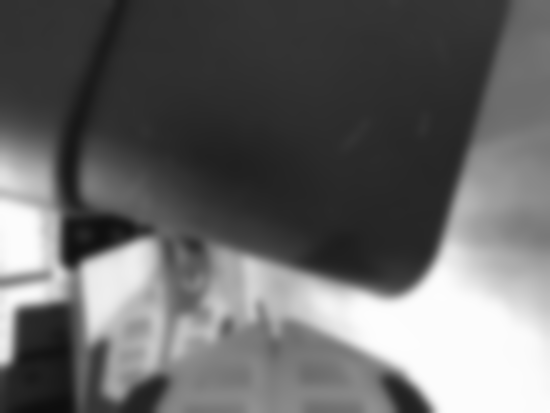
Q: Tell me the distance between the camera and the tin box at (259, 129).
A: About 51 mm.
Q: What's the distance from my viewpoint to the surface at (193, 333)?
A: About 132 mm.
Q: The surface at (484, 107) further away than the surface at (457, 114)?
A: Yes.
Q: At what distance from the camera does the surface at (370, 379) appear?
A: About 62 mm.
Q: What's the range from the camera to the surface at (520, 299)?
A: About 93 mm.
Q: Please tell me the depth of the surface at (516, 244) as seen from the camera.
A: About 93 mm.
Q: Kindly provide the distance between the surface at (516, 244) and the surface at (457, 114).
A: About 61 mm.
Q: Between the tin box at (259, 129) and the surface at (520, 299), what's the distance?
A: About 90 mm.
